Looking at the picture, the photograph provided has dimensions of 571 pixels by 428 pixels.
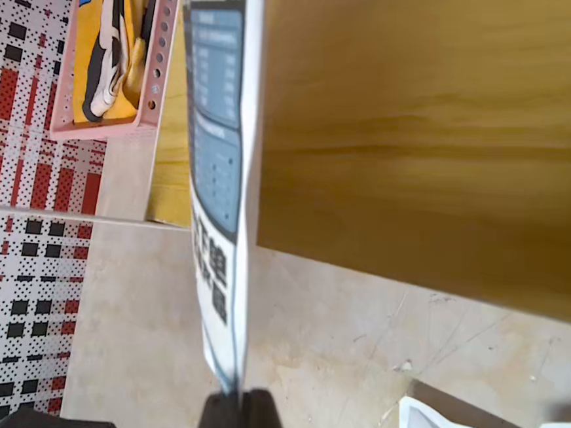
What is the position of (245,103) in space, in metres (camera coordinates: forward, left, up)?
(0.082, 0.008, 0.020)

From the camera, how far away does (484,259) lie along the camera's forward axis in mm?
111

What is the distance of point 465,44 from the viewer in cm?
12.1

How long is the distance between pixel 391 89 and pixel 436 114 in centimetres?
1.6

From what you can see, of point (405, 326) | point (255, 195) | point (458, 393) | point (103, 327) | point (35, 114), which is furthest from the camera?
point (35, 114)

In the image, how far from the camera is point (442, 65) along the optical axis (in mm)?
125

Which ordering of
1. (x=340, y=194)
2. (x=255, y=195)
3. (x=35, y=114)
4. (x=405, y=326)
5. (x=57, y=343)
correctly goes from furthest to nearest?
(x=57, y=343), (x=35, y=114), (x=405, y=326), (x=340, y=194), (x=255, y=195)

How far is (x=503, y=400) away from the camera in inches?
10.22

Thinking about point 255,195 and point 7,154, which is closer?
point 255,195

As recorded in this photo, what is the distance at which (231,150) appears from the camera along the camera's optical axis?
8.8 cm

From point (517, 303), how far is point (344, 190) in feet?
0.177

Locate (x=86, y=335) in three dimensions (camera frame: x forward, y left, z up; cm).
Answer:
(59.6, 27.8, -15.6)

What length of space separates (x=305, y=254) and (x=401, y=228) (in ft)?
0.108

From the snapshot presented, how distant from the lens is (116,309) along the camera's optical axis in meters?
0.546

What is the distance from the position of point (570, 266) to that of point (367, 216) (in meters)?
0.049

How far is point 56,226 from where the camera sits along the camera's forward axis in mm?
644

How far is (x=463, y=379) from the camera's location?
273 millimetres

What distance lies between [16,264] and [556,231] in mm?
680

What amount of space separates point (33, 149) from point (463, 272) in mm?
654

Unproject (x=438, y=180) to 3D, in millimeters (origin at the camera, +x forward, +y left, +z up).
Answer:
(122, -40, 9)

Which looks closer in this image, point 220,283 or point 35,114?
point 220,283

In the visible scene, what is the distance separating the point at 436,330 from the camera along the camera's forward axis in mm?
286

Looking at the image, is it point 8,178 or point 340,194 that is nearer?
point 340,194
